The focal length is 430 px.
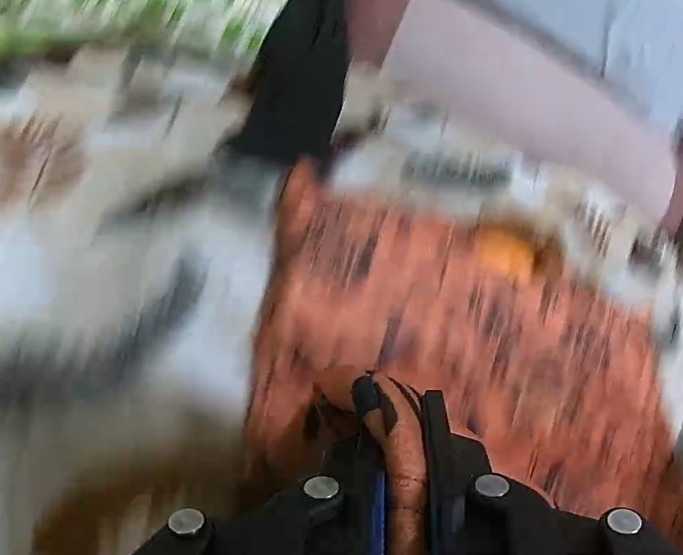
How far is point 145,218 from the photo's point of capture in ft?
1.04

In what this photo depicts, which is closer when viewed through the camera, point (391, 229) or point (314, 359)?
point (314, 359)

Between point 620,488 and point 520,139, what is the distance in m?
0.53

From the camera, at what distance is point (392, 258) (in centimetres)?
36.9

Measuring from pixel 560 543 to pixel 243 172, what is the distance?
15.43 inches

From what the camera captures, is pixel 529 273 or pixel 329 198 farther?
pixel 529 273

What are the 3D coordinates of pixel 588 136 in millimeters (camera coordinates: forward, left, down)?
(631, -420, -251)

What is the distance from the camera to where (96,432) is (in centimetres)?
20.8

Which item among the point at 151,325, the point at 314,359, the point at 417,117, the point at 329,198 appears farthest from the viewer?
the point at 417,117

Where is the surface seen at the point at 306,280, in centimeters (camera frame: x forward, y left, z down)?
(31.2, 2.5, 0.2)

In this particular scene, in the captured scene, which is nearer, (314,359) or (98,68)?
(314,359)

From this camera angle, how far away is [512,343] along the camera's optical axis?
371 mm

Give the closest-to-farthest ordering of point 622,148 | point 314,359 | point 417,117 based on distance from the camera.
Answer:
point 314,359, point 417,117, point 622,148

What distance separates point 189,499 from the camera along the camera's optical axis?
203mm

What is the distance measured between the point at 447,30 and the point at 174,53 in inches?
15.62

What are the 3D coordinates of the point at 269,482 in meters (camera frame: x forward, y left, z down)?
(0.223, 0.044, 0.115)

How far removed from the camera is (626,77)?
0.63 meters

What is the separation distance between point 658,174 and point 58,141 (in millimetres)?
959

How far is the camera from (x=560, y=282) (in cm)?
46.9

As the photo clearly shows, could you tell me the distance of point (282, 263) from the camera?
1.066 ft

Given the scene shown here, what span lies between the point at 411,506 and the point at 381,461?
0.01 m

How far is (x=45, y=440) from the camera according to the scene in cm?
19.1
